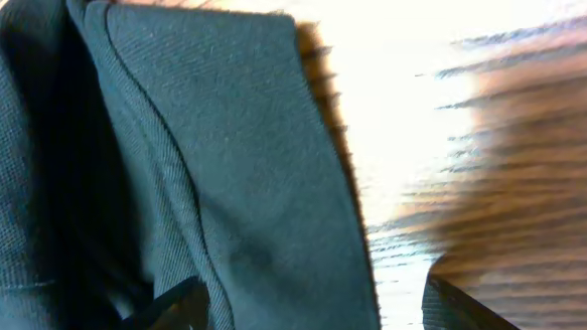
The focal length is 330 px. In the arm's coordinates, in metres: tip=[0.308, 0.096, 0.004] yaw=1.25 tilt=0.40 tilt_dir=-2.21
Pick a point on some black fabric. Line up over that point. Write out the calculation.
Black fabric: at (171, 181)
Where the gripper would land: (327, 274)
Error right in the picture ~ -0.051 m
Error up in the picture ~ 0.029 m
Picture right, in the arm's axes = (cos(yaw), sin(yaw)) = (cos(1.25), sin(1.25)) = (0.315, 0.949)
Picture up, in the arm's axes = (-sin(yaw), cos(yaw)) = (-0.949, 0.315)
Move = error right * picture right + error up * picture up = -0.051 * (0.315, 0.949) + 0.029 * (-0.949, 0.315) = (-0.044, -0.039) m
Goal = tip + move = (0.308, 0.096) + (-0.044, -0.039) = (0.264, 0.057) m
Length of the move = sqrt((-0.044)**2 + (-0.039)**2) = 0.059 m
Lined up before moving (within 0.02 m)? 0.059 >= 0.02, so no
